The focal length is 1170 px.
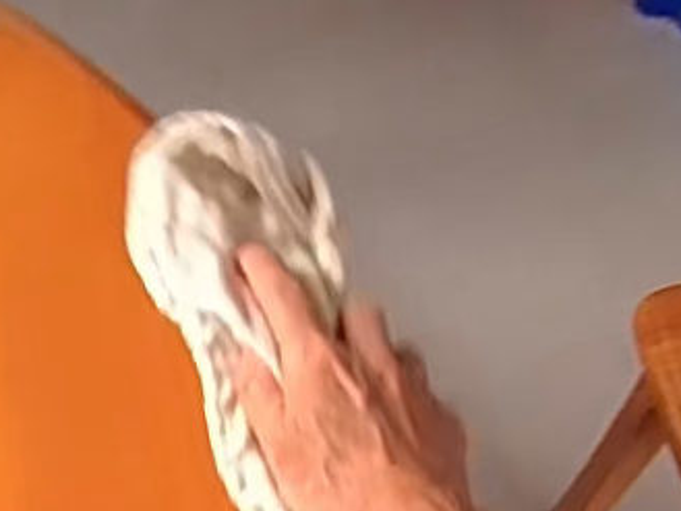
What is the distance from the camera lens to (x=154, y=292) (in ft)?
1.58

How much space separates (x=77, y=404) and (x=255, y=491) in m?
0.08

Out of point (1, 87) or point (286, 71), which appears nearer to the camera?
point (1, 87)

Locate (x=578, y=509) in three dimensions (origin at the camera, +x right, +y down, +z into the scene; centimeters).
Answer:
(22.9, 24.5, 112.7)

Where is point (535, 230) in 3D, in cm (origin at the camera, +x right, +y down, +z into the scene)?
(32.5, -4.1, 197.4)

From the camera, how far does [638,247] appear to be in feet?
6.00

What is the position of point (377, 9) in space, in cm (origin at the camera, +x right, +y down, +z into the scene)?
(6.5, -43.0, 206.5)

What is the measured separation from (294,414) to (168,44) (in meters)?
1.90

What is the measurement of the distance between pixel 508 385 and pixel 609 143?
19.77 inches

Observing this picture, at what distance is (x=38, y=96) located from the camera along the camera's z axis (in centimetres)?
55.0

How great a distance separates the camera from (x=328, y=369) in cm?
43.8

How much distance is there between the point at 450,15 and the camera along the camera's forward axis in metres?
1.98

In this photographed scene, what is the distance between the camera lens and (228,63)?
87.45 inches

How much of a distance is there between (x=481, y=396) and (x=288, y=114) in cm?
63.3

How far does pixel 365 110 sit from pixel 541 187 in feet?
1.21

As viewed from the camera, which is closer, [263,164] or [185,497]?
[185,497]

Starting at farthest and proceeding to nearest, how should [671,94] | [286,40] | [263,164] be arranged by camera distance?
[286,40]
[671,94]
[263,164]

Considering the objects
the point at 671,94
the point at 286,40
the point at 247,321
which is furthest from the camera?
the point at 286,40

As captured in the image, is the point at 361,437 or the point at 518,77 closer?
the point at 361,437

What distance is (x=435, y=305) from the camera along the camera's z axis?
84.20 inches

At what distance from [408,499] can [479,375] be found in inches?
69.56

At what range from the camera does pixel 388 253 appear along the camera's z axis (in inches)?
85.97

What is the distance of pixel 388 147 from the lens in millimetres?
2127
